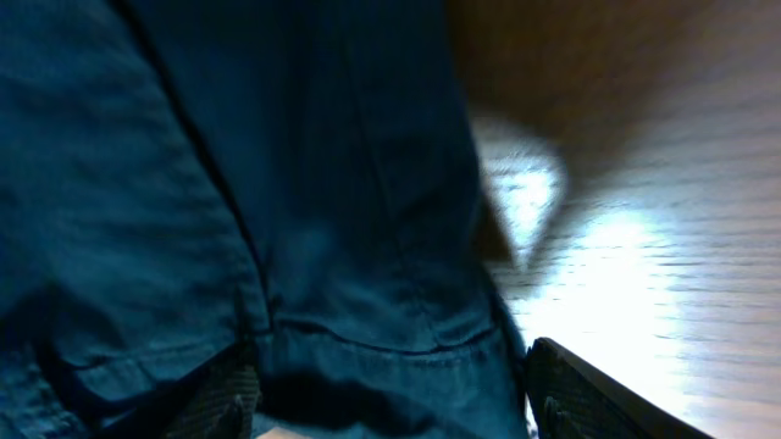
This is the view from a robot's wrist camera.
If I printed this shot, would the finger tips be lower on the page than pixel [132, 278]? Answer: yes
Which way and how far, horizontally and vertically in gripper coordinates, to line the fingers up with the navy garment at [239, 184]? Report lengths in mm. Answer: 36 millimetres left, then 38 millimetres up
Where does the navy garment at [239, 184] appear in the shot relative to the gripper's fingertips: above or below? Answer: above
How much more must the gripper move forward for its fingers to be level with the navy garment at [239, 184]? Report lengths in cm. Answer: ~1.8 centimetres
